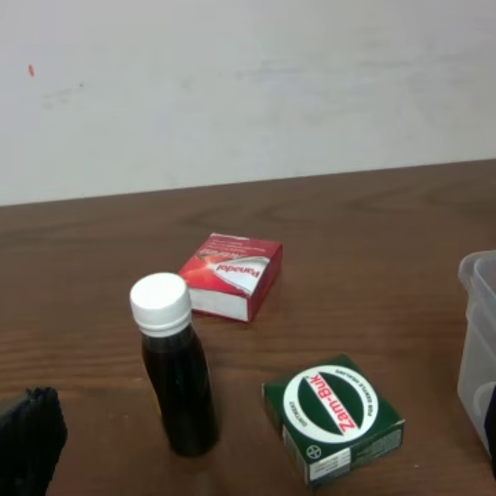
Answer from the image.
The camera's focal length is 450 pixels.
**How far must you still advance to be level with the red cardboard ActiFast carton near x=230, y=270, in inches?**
10.2

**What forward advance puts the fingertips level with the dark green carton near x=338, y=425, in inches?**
4.4

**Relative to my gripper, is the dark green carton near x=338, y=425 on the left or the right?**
right

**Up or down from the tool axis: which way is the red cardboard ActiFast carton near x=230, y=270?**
down

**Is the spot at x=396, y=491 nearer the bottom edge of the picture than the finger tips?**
yes

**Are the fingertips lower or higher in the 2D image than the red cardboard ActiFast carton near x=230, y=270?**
lower

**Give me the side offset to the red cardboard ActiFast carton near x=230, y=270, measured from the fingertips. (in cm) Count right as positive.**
-2.8

